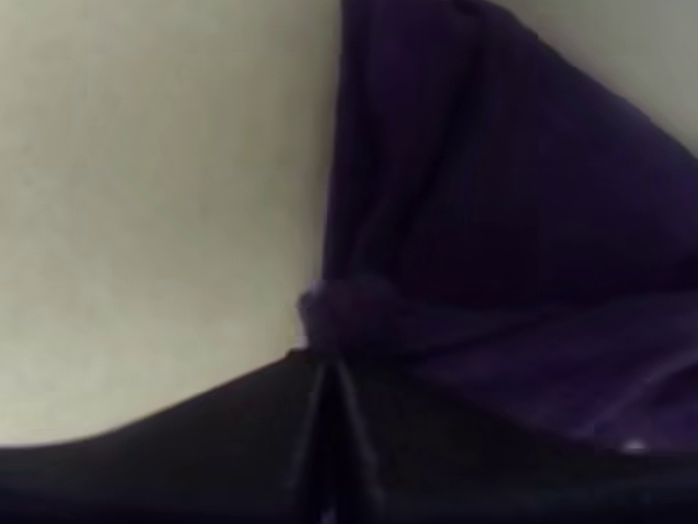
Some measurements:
[request] Depth to the spot at pixel column 275, row 275, please. In m, please. No need to be exact.
[reply] 0.14m
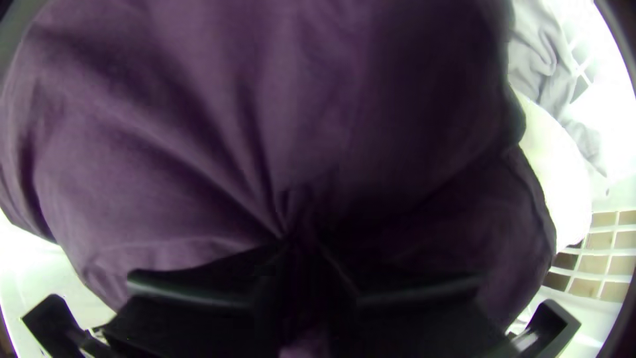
[request] Depth to the spot at pixel column 339, row 143, please. In m, please. No need to be exact.
[reply] 0.08m
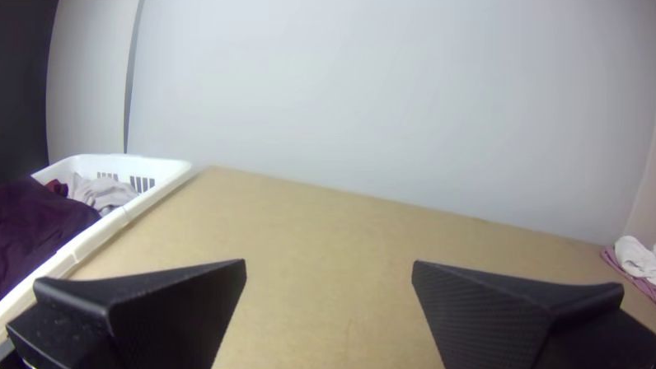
[request] Depth to the spot at pixel column 190, row 131, please. In m, please. No need to be exact.
[reply] 0.67m
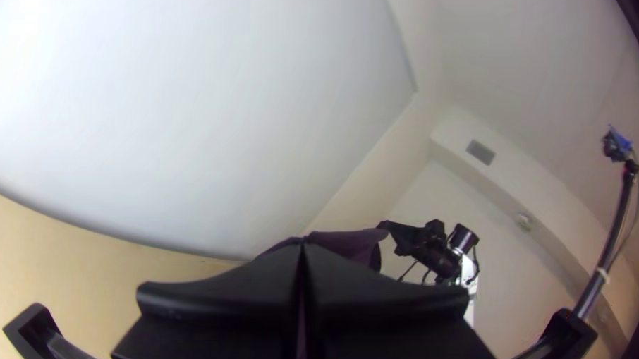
[request] Depth to the spot at pixel column 323, row 226, please. In m, please. No need to be exact.
[reply] 1.44m
